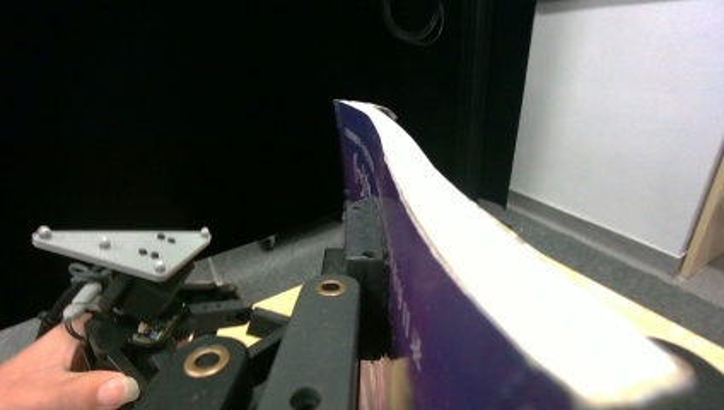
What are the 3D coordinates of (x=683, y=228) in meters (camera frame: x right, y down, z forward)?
(1.094, 0.078, 1.244)

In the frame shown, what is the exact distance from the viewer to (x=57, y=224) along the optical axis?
112.0 centimetres

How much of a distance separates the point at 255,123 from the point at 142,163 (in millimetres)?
378

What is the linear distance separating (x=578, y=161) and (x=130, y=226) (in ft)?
5.528

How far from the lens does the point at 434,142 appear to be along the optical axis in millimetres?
1694

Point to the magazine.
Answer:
[477,282]

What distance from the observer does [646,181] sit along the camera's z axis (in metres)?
1.295

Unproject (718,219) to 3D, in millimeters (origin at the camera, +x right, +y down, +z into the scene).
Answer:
(1184, 48, 1221)

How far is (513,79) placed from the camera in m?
1.347

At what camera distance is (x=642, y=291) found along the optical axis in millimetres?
1266

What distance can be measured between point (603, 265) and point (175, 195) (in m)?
1.590

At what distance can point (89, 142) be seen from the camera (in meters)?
1.065

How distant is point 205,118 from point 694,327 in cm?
164.9

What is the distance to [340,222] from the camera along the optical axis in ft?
6.110

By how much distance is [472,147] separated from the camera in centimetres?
152.8

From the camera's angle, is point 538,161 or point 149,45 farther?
point 538,161

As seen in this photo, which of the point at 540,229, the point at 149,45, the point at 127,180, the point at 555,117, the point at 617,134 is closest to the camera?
the point at 149,45

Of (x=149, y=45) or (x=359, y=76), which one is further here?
(x=359, y=76)
